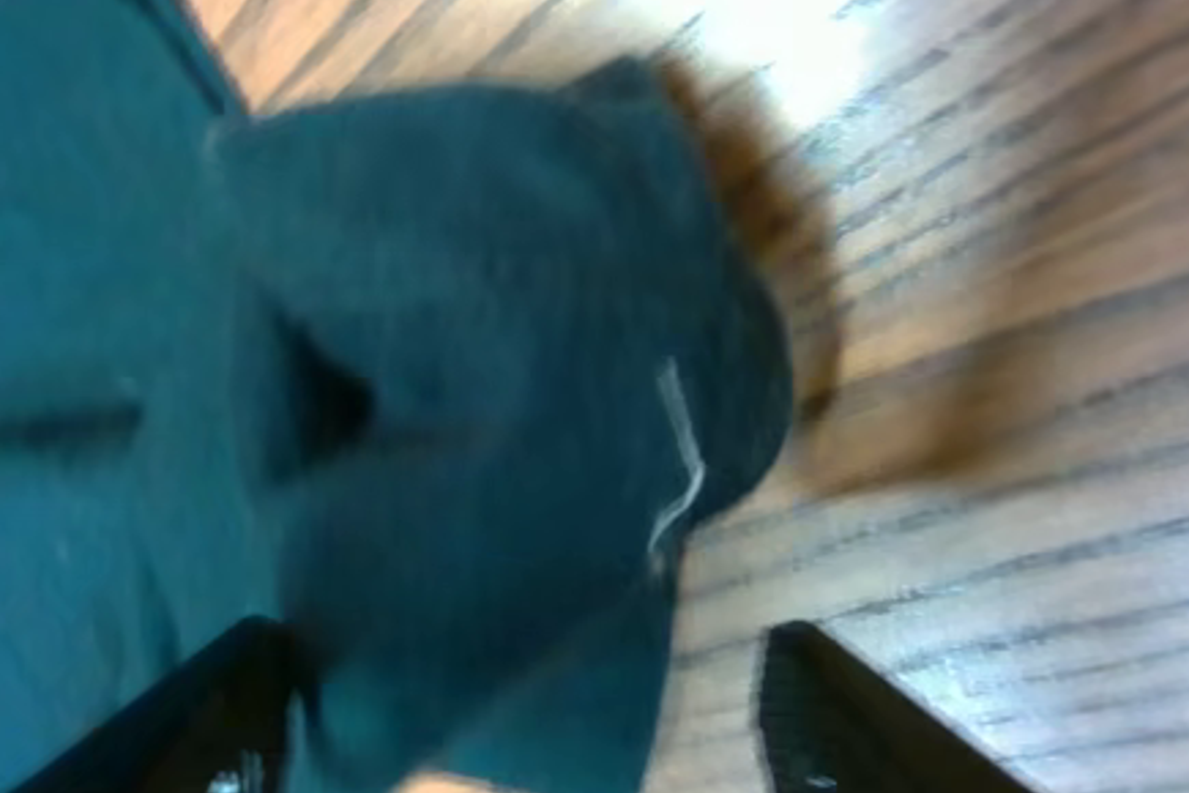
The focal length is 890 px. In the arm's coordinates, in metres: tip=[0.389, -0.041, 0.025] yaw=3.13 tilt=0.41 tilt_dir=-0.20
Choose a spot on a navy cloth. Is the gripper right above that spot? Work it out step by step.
Navy cloth: pixel (138, 367)
Going straight down, the gripper lands at: (568, 591)
Error right in the picture: about -0.082 m
Error up in the picture: about 0.011 m
Picture right, in the arm's axes = (cos(yaw), sin(yaw)) = (cos(3.13), sin(3.13)) = (-1.000, 0.012)
Picture up, in the arm's axes = (-sin(yaw), cos(yaw)) = (-0.012, -1.000)
Move = error right * picture right + error up * picture up = -0.082 * (-1.000, 0.012) + 0.011 * (-0.012, -1.000) = (0.082, -0.012) m
Target = tip + move = (0.389, -0.041) + (0.082, -0.012) = (0.471, -0.053) m
Length of the move = sqrt(0.082^2 + (-0.012)^2) = 0.083 m
Lined up (within 0.02 m)? 0.083 >= 0.02, so no
